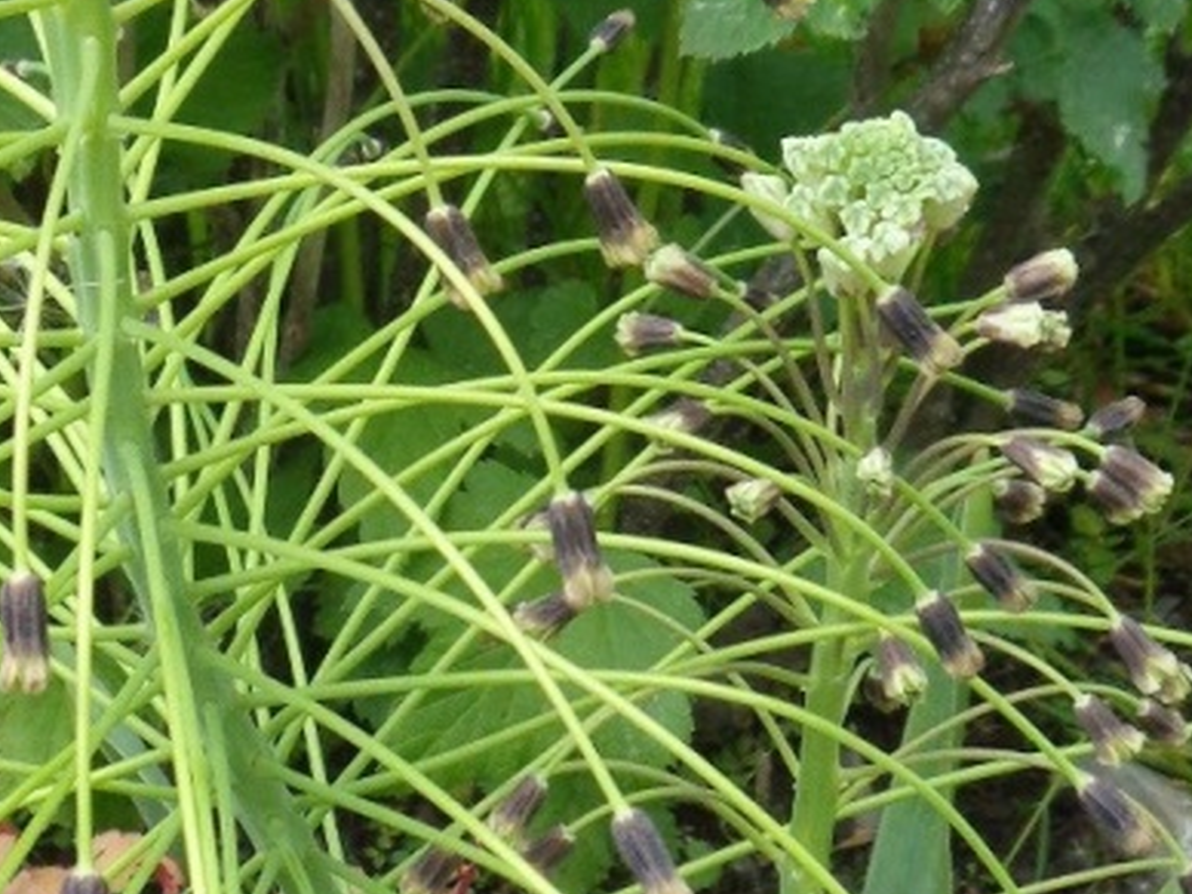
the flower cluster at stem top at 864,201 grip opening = 4.1 cm
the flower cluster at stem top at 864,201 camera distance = 72.7 cm
